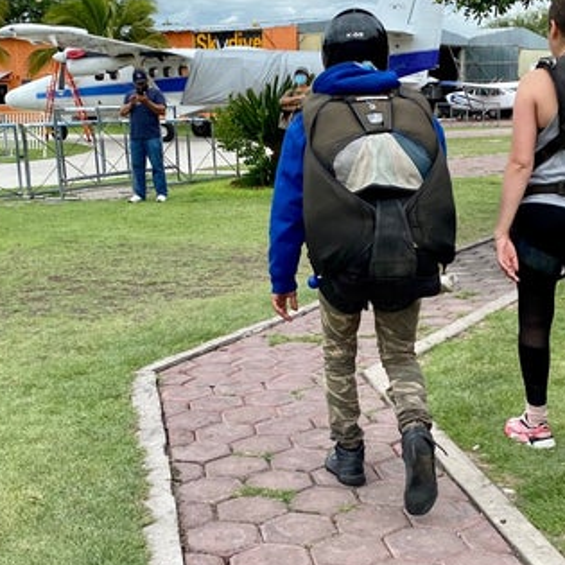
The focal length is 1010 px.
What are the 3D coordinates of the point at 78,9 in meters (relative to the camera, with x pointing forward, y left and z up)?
(46.12, 9.18, 12.29)

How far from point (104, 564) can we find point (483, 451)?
1716 millimetres

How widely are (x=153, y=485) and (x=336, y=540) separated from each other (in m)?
0.86

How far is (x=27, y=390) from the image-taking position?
5.50m

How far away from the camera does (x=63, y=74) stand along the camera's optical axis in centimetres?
3200

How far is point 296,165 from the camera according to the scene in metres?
3.65

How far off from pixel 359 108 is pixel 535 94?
0.71 meters

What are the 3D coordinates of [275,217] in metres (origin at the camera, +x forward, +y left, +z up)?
(3.82, 0.03, 0.24)

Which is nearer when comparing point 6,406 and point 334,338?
point 334,338

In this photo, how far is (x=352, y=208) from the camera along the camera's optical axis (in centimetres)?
341

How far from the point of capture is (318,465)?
168 inches

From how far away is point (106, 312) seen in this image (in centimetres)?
750

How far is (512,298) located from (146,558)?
14.7 ft

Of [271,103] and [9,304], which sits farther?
[271,103]

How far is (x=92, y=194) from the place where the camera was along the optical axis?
16.6 metres

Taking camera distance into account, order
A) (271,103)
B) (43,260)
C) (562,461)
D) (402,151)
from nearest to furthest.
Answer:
1. (402,151)
2. (562,461)
3. (43,260)
4. (271,103)

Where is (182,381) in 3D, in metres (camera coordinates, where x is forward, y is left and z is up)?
(5.58, 0.55, -0.54)

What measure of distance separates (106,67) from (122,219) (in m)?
19.4

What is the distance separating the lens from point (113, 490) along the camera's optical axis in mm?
3975

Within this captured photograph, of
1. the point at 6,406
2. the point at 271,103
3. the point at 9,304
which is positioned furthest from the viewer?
the point at 271,103

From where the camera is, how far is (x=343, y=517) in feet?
12.2

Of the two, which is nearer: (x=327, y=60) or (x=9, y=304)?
(x=327, y=60)

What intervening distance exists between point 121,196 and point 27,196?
4.74 ft
